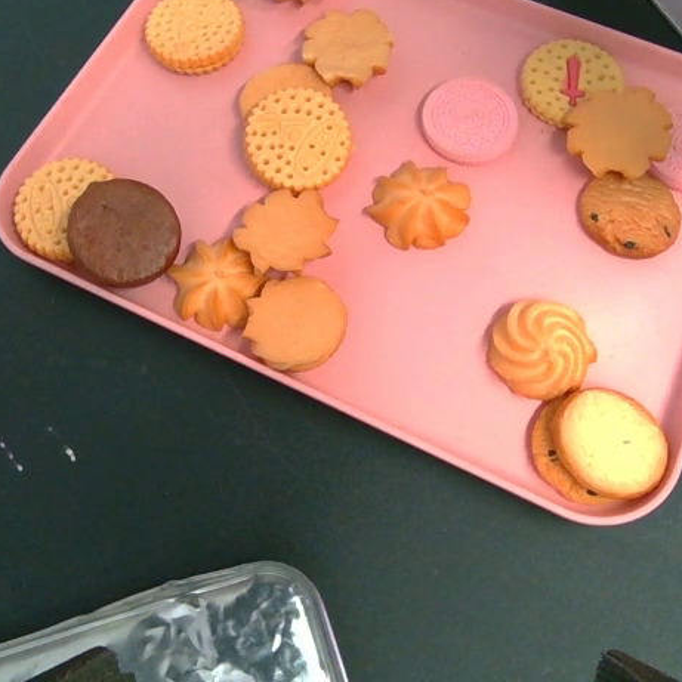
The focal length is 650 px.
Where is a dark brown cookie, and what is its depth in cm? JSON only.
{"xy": [123, 219], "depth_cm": 25.8}
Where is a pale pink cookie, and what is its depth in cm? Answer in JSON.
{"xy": [468, 108], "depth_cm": 29.5}
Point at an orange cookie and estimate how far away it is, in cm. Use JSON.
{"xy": [620, 123], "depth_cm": 28.4}
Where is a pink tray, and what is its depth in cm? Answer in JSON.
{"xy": [141, 119], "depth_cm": 30.1}
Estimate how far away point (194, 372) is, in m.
0.264
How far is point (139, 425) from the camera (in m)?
0.257
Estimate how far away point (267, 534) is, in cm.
24.2
